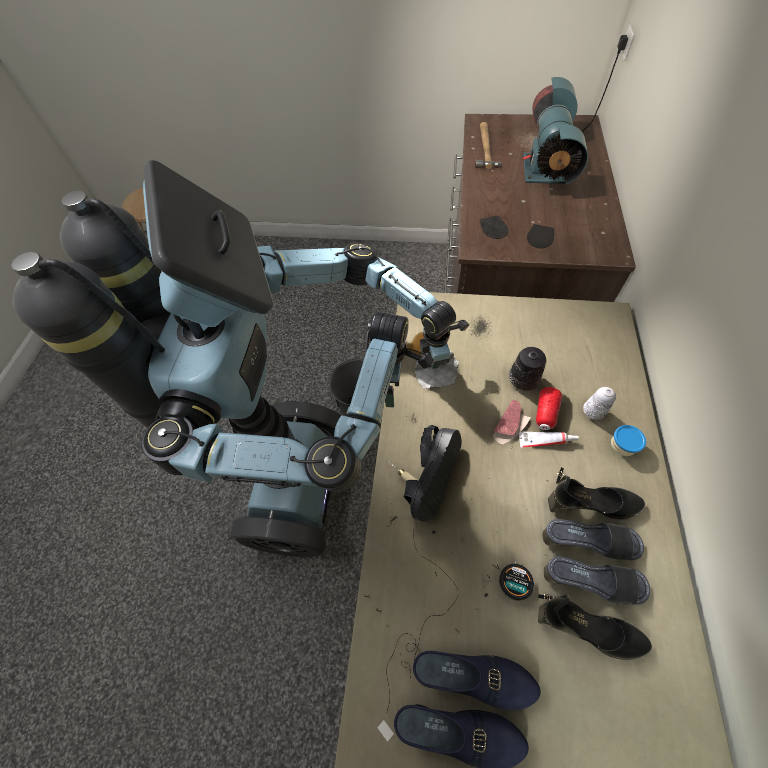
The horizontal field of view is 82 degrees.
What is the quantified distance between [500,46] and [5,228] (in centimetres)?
248.5

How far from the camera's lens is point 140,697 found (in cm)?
155.8

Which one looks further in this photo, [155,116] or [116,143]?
[116,143]

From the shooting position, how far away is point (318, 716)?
1.504 metres

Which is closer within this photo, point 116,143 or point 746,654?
point 746,654

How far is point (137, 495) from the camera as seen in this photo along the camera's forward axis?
76.80 inches

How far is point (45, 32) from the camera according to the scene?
1979mm

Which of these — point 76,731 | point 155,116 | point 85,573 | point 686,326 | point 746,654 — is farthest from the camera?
point 155,116

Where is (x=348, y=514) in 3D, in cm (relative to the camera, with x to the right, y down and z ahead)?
(-15.1, 55.5, 186.0)

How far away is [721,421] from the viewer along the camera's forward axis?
96.9 cm

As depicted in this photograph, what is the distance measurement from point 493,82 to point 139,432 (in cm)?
229.6

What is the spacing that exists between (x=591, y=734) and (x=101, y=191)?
3390mm

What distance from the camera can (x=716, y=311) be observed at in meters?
1.015

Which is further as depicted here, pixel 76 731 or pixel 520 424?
pixel 76 731

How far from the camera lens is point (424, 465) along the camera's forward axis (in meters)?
1.103

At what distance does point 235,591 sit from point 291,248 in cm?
195.7

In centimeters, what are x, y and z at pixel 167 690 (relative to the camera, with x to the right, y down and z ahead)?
(-77.4, 109.6, 156.4)

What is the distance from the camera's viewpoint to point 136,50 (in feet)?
6.553

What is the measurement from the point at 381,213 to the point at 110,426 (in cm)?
185.2

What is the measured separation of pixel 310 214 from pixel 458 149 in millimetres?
948

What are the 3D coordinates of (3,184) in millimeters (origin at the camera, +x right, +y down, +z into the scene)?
(-1879, -985, 2161)

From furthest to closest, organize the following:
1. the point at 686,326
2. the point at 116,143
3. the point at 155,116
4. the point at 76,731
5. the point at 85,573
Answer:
the point at 116,143
the point at 155,116
the point at 85,573
the point at 76,731
the point at 686,326

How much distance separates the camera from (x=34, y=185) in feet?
7.627
